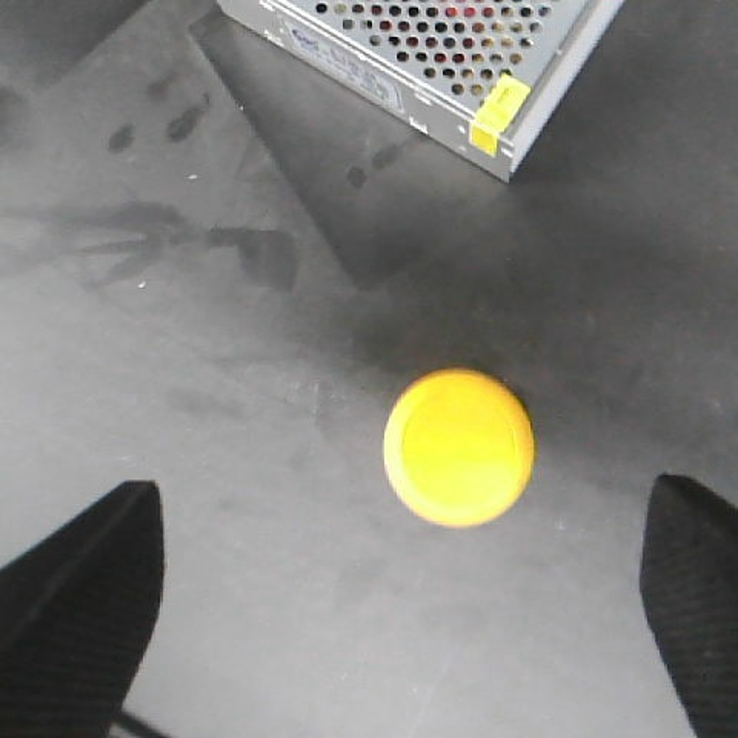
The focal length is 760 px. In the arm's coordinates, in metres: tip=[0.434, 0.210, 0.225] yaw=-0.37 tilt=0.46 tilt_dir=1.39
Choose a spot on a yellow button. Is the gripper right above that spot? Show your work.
Yellow button: at (458, 431)
Where the gripper would land: (427, 483)
Gap right in the image: about 0.008 m
Gap up in the image: about 0.014 m
Image right, in the arm's axes = (cos(yaw), sin(yaw)) = (cos(-0.37), sin(-0.37)) = (0.932, -0.362)
Image up, in the arm's axes = (-sin(yaw), cos(yaw)) = (0.362, 0.932)
Move = gap right * image right + gap up * image up = 0.008 * (0.932, -0.362) + 0.014 * (0.362, 0.932) = (0.013, 0.010) m
New position = tip + move = (0.434, 0.210) + (0.013, 0.010) = (0.447, 0.220) m
Length of the move = sqrt(0.013^2 + 0.010^2) = 0.016 m
Lined up (within 0.02 m)? 0.016 < 0.02, so yes
